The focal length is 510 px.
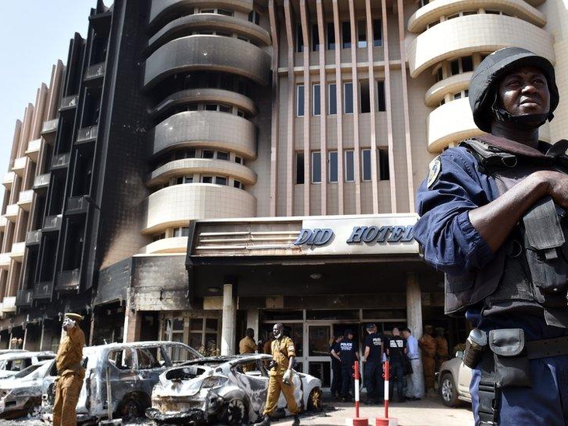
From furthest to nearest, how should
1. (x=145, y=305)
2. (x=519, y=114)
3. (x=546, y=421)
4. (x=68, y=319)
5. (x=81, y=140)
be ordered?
(x=81, y=140) > (x=145, y=305) > (x=68, y=319) > (x=519, y=114) > (x=546, y=421)

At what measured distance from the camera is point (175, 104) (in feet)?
79.4

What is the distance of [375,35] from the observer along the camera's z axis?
1013 inches

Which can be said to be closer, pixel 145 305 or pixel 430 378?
pixel 430 378

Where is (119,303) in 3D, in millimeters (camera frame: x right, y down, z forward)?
(-6718, 3682, 20618)

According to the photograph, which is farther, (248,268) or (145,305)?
(145,305)

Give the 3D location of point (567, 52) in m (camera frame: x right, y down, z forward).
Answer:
(12.51, -7.09, 22.81)

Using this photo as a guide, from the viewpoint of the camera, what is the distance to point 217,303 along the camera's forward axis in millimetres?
19701

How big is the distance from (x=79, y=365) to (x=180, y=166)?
1604 centimetres

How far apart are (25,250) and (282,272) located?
22242mm

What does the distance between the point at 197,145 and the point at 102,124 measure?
215 inches

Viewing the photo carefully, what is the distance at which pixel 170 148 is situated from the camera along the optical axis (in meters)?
23.7

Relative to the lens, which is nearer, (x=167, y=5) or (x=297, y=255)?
(x=297, y=255)

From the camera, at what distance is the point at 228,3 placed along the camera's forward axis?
2545 centimetres

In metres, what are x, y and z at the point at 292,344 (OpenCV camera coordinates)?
(0.14, 2.36, 9.15)

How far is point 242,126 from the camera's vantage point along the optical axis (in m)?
24.0

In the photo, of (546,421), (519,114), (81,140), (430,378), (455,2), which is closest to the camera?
(546,421)

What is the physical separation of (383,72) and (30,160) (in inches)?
1033

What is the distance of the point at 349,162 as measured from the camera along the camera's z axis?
23766 millimetres

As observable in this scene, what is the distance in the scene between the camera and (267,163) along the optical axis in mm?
24471

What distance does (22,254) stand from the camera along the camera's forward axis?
33.7 meters

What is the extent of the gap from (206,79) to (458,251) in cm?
2454

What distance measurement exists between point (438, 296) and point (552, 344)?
57.2ft
